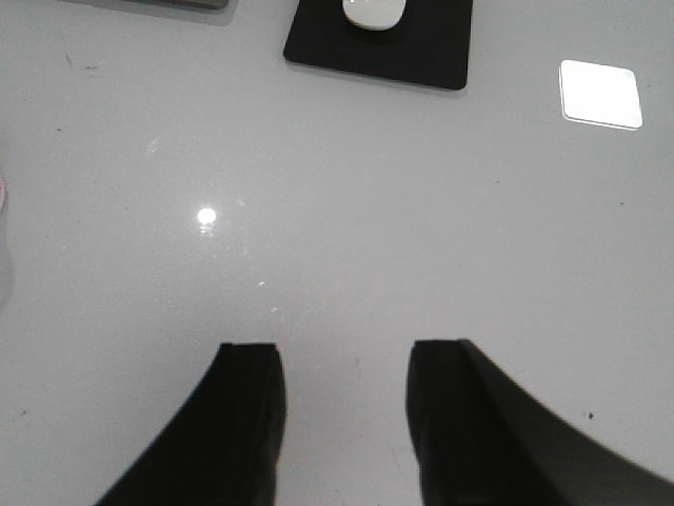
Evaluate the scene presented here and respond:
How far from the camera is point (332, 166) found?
1.341 feet

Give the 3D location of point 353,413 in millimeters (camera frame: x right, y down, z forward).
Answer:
(12, 106, 319)

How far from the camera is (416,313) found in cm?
35.3

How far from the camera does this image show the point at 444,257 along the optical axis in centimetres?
37.5

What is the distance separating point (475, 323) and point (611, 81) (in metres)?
0.282

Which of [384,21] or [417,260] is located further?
[384,21]

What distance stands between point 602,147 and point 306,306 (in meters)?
0.285

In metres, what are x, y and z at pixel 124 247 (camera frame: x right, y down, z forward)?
(-0.145, 0.004, 0.363)

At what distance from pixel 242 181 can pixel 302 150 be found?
0.056 metres

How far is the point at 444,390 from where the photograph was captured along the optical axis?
97mm

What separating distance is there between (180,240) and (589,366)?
0.948ft

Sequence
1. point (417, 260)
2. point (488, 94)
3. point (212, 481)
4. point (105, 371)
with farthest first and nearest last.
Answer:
point (488, 94), point (417, 260), point (105, 371), point (212, 481)

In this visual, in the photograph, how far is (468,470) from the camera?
0.078 m

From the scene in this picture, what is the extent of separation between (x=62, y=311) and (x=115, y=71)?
8.48 inches

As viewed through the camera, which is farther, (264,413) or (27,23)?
(27,23)

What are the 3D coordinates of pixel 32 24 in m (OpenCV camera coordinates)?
(-0.267, -0.191, 0.462)

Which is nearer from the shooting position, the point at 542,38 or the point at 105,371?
the point at 105,371

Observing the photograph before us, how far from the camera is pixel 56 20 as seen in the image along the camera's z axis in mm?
466

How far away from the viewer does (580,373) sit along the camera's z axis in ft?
1.115

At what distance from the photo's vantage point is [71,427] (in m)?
0.305

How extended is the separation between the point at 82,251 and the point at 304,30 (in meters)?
0.275

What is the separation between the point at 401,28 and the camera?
1.600 ft

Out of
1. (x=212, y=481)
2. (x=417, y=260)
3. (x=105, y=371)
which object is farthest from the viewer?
(x=417, y=260)
